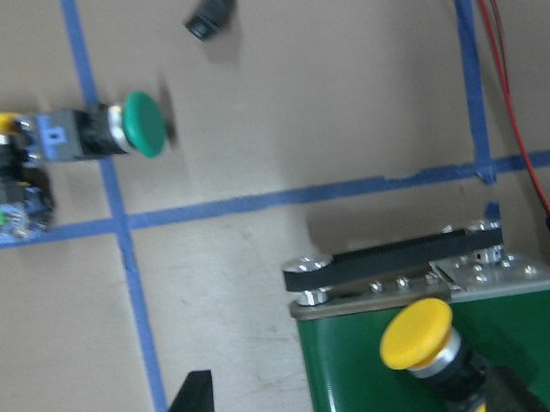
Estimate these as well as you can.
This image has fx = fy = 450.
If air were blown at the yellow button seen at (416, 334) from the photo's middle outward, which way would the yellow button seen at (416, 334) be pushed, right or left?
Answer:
right
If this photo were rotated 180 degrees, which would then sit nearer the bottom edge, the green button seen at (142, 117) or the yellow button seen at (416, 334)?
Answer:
the green button
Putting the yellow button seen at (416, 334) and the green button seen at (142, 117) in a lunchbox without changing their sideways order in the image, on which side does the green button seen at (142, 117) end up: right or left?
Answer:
left
